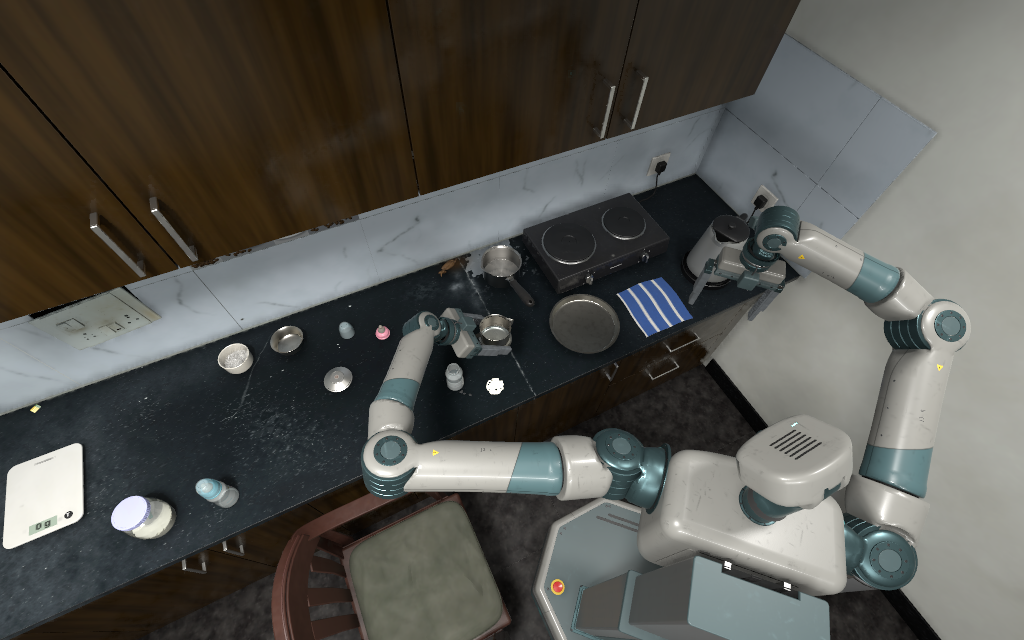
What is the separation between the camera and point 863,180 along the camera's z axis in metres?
1.385

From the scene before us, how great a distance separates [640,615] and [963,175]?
1307 millimetres

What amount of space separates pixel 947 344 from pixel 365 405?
1.337 meters

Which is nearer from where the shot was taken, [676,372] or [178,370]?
[178,370]

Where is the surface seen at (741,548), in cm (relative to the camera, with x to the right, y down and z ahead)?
(37.7, 37.5, 77.4)

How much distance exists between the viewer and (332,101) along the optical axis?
73.0 centimetres

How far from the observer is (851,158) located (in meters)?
1.393

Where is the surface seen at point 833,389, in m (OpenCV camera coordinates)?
(1.198, 0.259, 1.755)

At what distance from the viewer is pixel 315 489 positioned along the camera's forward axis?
124.3 cm

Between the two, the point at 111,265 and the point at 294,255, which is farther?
the point at 294,255

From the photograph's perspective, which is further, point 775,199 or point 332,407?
point 775,199

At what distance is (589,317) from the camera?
61.72 inches

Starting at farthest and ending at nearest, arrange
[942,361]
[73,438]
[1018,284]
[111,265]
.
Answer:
[73,438] → [1018,284] → [942,361] → [111,265]

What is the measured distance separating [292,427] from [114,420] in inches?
19.59

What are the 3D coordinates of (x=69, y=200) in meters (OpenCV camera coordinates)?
(-0.630, -0.170, 0.670)

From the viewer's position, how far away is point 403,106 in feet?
2.593

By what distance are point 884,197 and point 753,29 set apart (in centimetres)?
70.2

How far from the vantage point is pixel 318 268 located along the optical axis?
1.438 m

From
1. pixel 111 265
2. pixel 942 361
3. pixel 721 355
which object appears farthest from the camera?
pixel 721 355

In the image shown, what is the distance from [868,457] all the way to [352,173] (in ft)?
3.571

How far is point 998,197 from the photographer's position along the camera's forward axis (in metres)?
1.128

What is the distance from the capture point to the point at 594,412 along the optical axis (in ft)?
7.115

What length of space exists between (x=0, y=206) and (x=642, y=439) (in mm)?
2150
